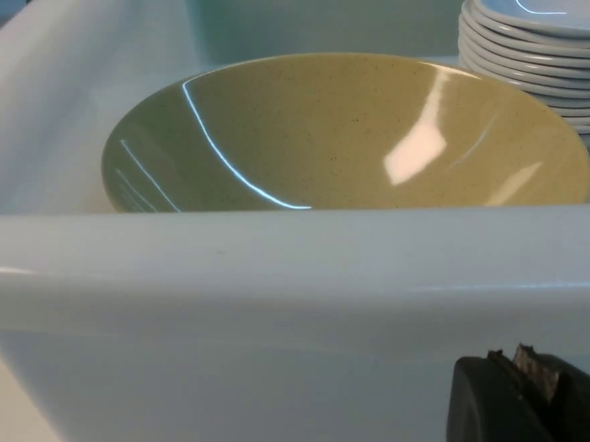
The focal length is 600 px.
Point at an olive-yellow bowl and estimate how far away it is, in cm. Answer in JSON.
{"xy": [347, 134], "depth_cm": 37.6}
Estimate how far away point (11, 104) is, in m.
0.209
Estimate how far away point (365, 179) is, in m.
0.369
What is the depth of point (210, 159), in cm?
34.5
